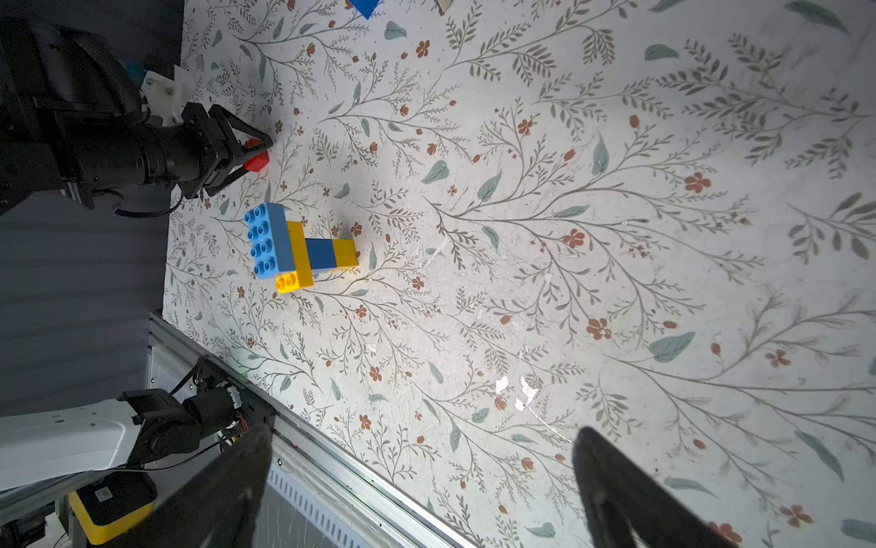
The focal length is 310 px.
to reach the blue studded plastic brick @ x=266, y=218 do the jaws go right? True or false? false
What's the distance from my viewpoint to the blue studded plastic brick @ x=266, y=218? roughly 28.8 cm
